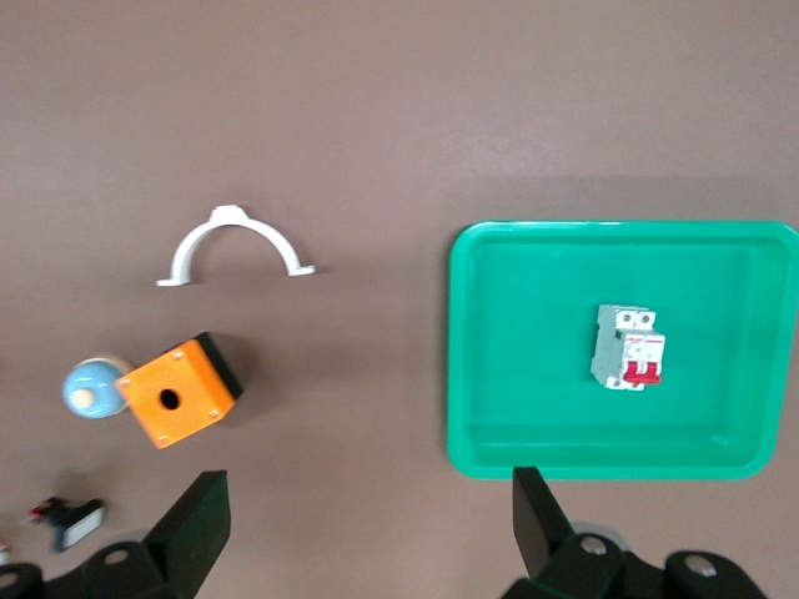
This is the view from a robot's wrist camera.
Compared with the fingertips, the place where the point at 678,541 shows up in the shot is lower.
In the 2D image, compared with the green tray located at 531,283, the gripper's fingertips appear lower.
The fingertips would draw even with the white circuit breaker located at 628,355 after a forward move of 0.261 m.
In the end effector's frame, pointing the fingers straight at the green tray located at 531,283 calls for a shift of 0.142 m to the right and 0.040 m up.
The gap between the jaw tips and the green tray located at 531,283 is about 0.354 m.
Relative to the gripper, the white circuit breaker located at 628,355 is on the right.
